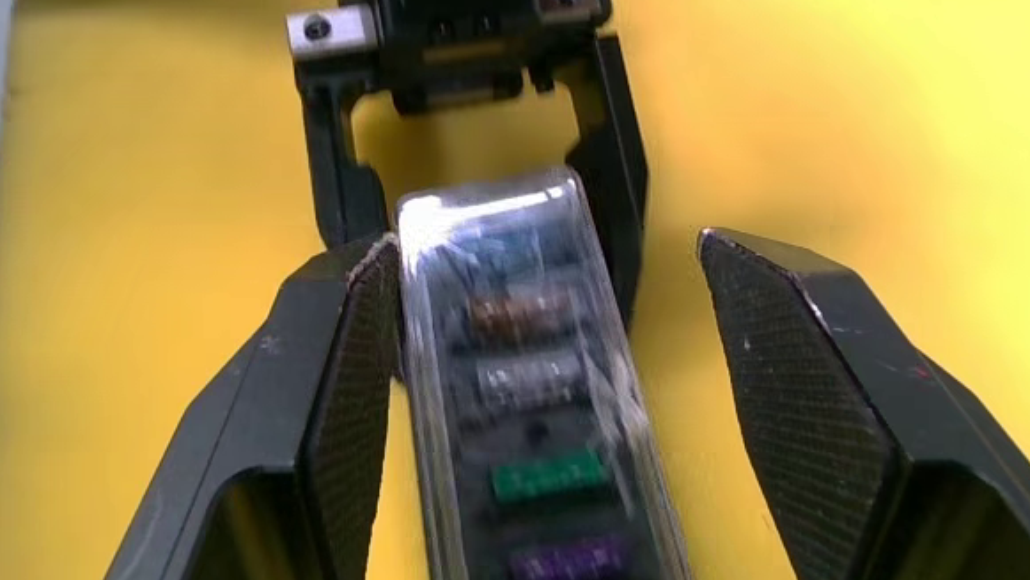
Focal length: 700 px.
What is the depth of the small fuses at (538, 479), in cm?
11.8
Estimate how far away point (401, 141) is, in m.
0.20
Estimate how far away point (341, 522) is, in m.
0.07
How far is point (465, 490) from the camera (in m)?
0.12
